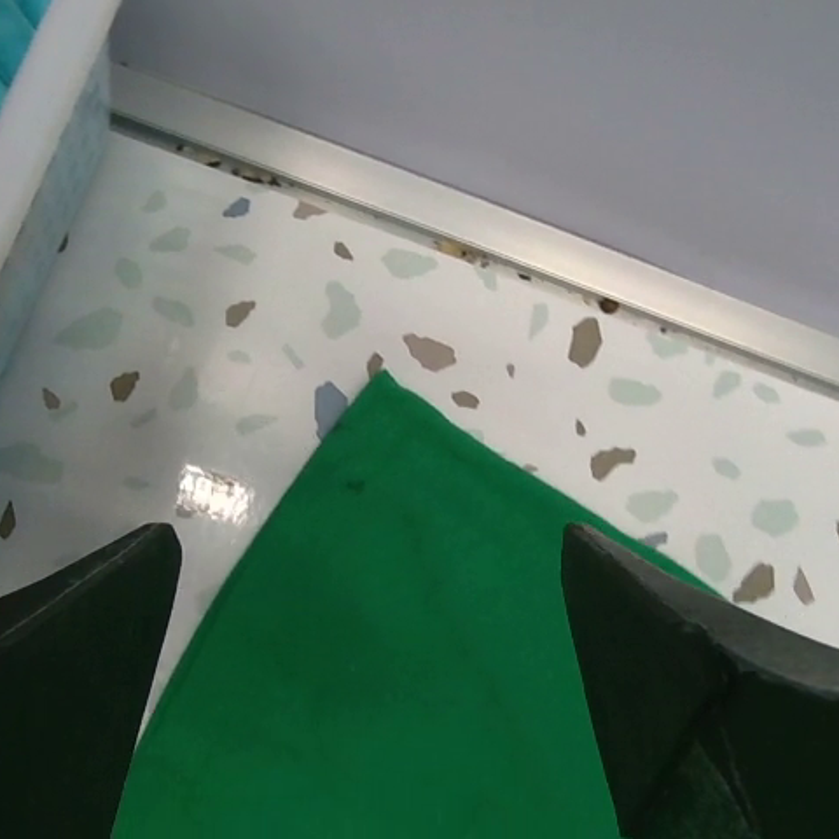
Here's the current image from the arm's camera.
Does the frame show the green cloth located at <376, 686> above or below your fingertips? below
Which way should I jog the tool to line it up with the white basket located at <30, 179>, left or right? left
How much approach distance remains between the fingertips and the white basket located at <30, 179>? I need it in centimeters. approximately 5.8 cm
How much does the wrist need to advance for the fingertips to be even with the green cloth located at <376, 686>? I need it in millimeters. approximately 11 mm
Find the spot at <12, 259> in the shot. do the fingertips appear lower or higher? lower
